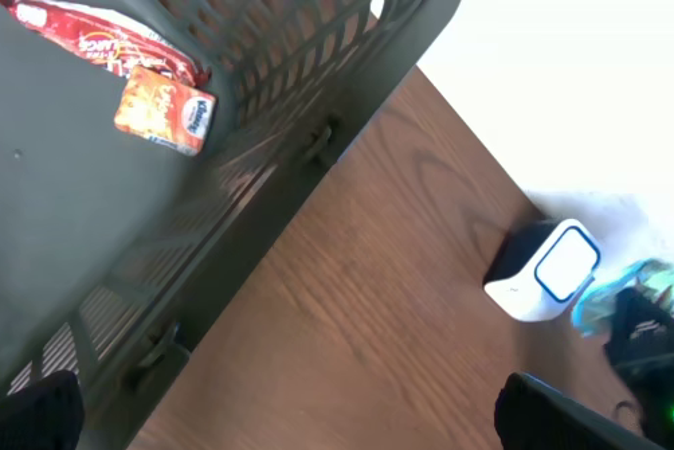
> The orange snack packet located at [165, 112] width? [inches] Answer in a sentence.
Edge to edge, the orange snack packet located at [165, 112] spans 2.9 in.
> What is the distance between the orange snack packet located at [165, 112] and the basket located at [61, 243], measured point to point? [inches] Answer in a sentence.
In the real scene, the orange snack packet located at [165, 112] and the basket located at [61, 243] are separated by 5.5 in, point to point.
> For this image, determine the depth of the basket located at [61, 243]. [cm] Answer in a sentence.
The camera sees the basket located at [61, 243] at a depth of 35.5 cm.
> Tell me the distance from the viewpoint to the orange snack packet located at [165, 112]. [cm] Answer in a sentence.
The orange snack packet located at [165, 112] sits 36.5 cm from the camera.
